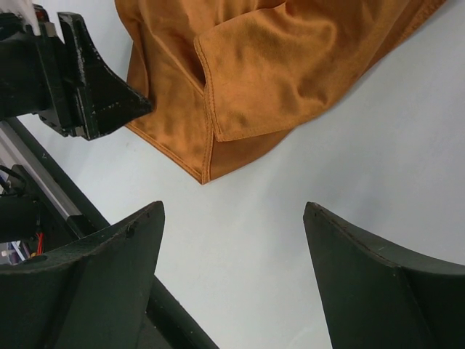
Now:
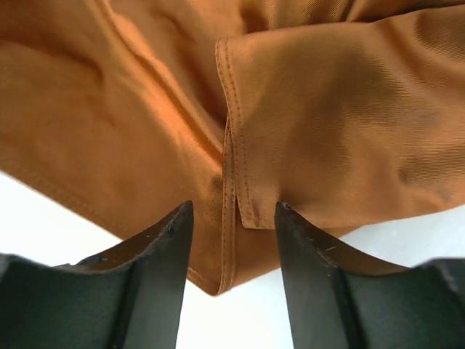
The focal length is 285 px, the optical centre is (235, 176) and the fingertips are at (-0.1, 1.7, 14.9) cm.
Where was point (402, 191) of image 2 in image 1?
[301, 101]
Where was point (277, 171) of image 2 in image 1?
[232, 104]
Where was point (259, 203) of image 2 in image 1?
[223, 125]
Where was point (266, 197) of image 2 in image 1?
[226, 120]
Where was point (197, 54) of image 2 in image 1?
[189, 47]
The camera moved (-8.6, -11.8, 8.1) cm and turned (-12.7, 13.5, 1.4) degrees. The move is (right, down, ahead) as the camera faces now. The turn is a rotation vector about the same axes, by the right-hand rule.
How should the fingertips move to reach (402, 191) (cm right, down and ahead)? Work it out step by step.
Same point in image 1: (301, 101)
Lens distortion: small
With the camera's turn undone = (301, 101) rotated by (12.7, -13.5, -1.4) degrees = (232, 30)
Shift in x = 232 − 402 = -170 px
Pixels from centre = 232 − 235 = -3 px
Depth = (focal length × move right − pixels from centre × move ahead) ÷ shift = (285 × (-8.6) − (-3) × 8.1) ÷ (-170) = (-2451 − (-24.3)) ÷ (-170) = -2426.7 ÷ (-170) = 14.3 cm
Right of the camera = (x − centre x) × depth ÷ focal length = (402 − 235) × 14.3 ÷ 285 = 8.4 cm
Down from the camera = (y − centre y) × depth ÷ focal length = (191 − 176) × 14.3 ÷ 285 = 0.8 cm
Offset = (right, down, depth) − fingertips = (8.4, 0.8, 14.3) − (-0.1, 1.7, 14.9) = (8.5, -0.9, -0.6) cm
If I closed now, would that point be between the fingertips? no
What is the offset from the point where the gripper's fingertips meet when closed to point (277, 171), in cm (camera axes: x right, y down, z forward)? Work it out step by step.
Same point in image 1: (232, 104)
Lens distortion: small
With the camera's turn undone = (232, 104) rotated by (12.7, -13.5, -1.4) degrees = (157, 28)
Shift in y = 28 − 171 = -143 px
Pixels from centre = 28 − 176 = -148 px
Depth = (focal length × move down − pixels from centre × move ahead) ÷ shift = (285 × (-11.8) − (-148) × 8.1) ÷ (-143) = (-3363 − (-1198.8)) ÷ (-143) = -2164.2 ÷ (-143) = 15.1 cm
Right of the camera = (x − centre x) × depth ÷ focal length = (277 − 235) × 15.1 ÷ 285 = 2.2 cm
Down from the camera = (y − centre y) × depth ÷ focal length = (171 − 176) × 15.1 ÷ 285 = -0.3 cm
Offset = (right, down, depth) − fingertips = (2.2, -0.3, 15.1) − (-0.1, 1.7, 14.9) = (2.3, -2.0, 0.2) cm
If I closed now, would that point be between the fingertips? no
